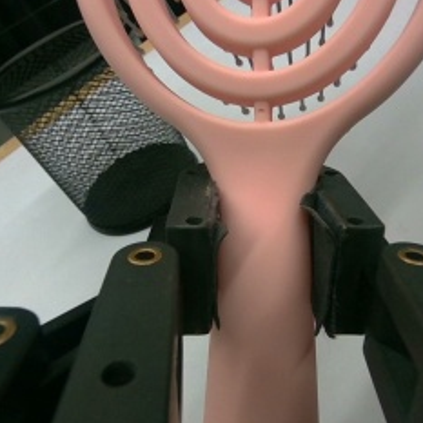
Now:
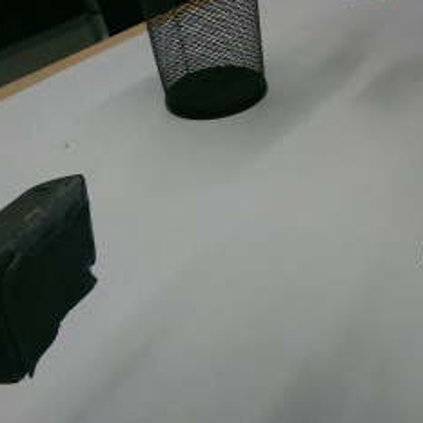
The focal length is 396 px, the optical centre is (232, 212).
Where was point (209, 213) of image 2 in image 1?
hidden
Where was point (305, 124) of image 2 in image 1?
hidden
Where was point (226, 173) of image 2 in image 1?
hidden
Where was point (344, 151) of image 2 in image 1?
hidden
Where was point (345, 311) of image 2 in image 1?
out of view
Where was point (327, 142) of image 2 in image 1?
hidden
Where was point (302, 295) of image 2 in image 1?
out of view
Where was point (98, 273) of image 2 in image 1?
out of view
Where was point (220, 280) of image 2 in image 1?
out of view
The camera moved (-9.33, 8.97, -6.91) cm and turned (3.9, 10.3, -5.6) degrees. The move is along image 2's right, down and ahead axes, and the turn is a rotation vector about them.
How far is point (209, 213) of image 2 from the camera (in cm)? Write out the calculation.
In image 1: hidden, so can't triangulate
Depth by eye ≈ 21.7 cm
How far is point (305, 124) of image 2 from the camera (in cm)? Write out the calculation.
In image 1: hidden, so can't triangulate
Depth by eye ≈ 27.0 cm
